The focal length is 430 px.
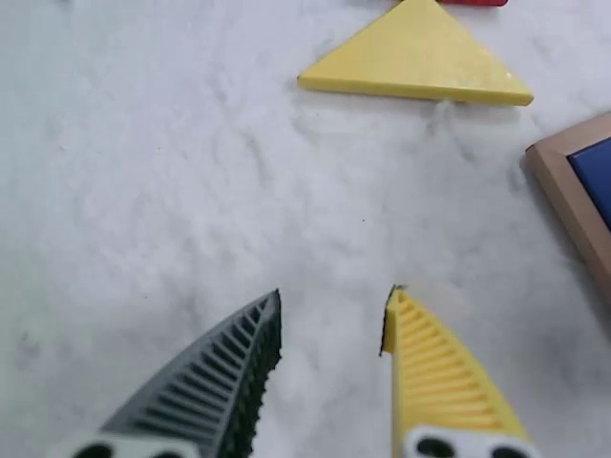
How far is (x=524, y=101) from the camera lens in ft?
0.52

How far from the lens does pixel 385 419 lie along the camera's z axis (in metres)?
0.15

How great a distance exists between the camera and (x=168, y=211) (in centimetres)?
16.2

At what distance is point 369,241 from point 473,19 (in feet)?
0.30

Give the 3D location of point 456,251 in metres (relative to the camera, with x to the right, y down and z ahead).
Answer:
(0.058, 0.010, 0.157)

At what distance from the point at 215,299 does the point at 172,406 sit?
7.1 cm

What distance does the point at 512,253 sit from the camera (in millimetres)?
157

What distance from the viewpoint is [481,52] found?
16.0 cm

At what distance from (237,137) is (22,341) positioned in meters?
0.11

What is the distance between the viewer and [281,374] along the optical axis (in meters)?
0.15

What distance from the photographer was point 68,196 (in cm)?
16.6

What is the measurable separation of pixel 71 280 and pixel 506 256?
159 mm

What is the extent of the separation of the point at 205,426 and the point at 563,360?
133mm

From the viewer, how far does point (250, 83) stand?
16.6cm

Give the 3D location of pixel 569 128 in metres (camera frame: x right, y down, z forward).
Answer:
(0.096, -0.033, 0.153)

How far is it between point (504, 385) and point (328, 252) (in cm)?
7.7

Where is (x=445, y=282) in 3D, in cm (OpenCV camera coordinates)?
(5.4, 2.1, 15.6)

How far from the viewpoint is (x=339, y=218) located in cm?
15.9
